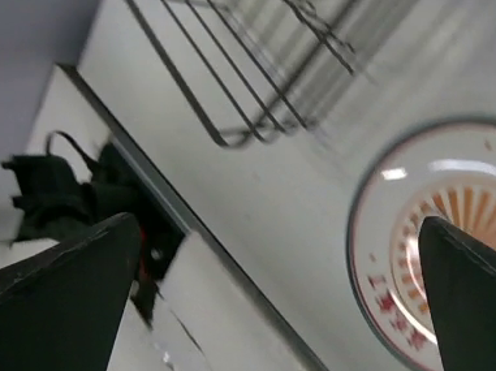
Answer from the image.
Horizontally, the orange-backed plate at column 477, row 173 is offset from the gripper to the right.
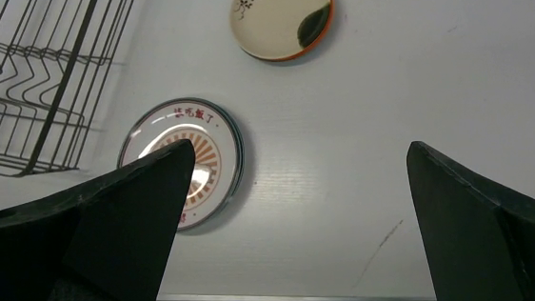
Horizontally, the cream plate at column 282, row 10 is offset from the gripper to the left.
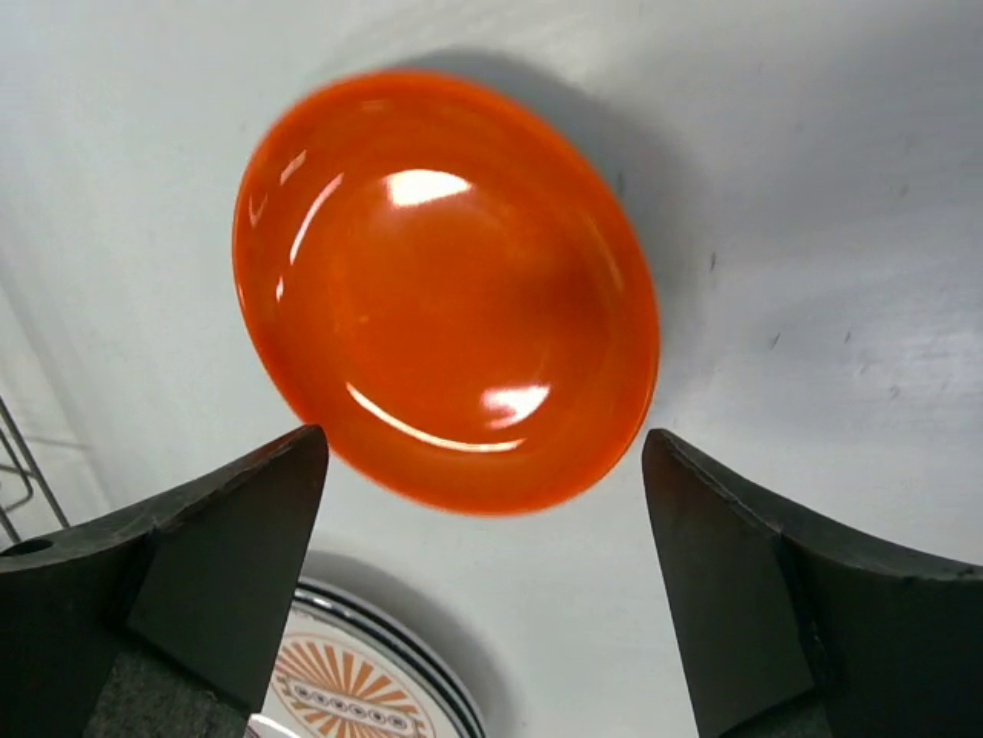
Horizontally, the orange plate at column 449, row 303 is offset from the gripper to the left.
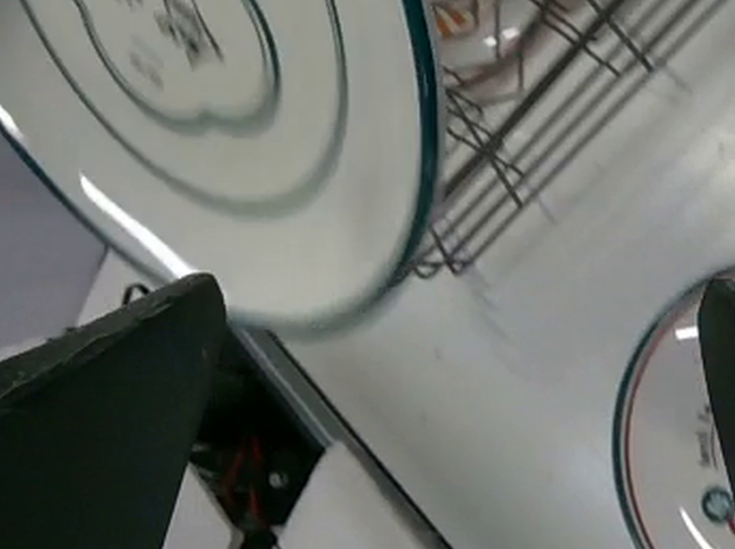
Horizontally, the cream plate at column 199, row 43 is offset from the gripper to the left.
